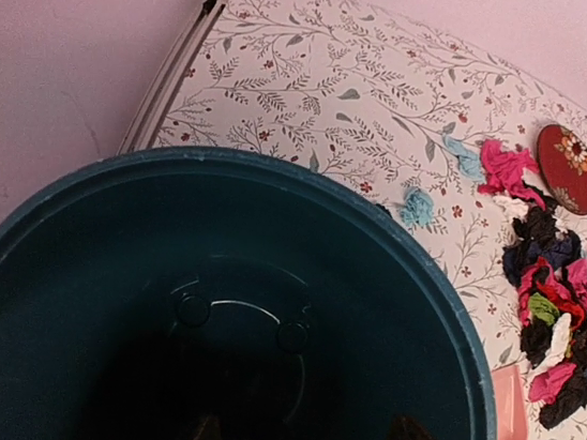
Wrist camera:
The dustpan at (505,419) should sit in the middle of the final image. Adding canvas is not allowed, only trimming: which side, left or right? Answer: left
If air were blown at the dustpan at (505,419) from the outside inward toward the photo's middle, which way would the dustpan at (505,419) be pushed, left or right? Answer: left
